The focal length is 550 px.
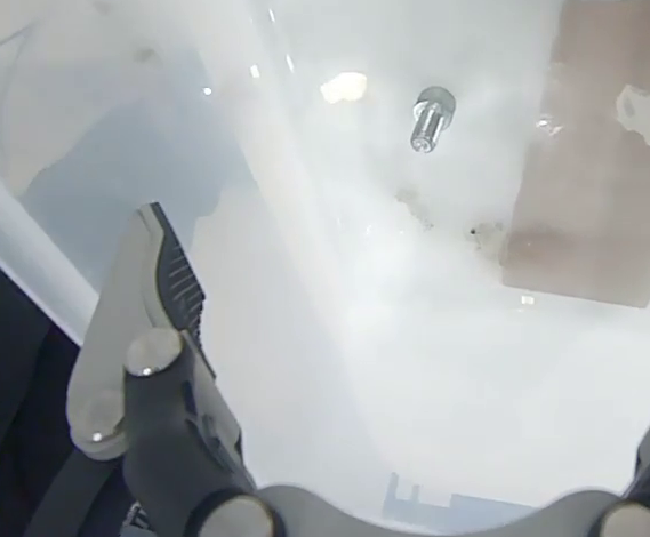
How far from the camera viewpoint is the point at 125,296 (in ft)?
0.354

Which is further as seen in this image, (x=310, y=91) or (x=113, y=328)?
(x=310, y=91)

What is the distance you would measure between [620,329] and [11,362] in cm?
61.6

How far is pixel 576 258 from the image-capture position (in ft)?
0.679

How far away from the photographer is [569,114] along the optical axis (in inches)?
6.13

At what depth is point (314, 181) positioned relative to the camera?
0.217 m

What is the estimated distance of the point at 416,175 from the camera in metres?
0.198

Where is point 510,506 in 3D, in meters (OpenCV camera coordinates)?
(0.161, 0.202, 0.475)

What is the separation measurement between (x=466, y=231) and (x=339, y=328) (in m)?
0.113

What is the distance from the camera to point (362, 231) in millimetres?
234

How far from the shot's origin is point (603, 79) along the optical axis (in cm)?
14.2

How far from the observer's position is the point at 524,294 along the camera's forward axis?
23.6 cm

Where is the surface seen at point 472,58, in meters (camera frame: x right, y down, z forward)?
(0.045, -0.062, 0.151)

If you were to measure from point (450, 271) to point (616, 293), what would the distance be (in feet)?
0.231

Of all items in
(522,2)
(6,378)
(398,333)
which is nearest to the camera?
(522,2)

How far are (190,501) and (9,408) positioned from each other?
0.618 meters

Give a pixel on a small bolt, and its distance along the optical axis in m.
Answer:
(428, 122), 0.171 m
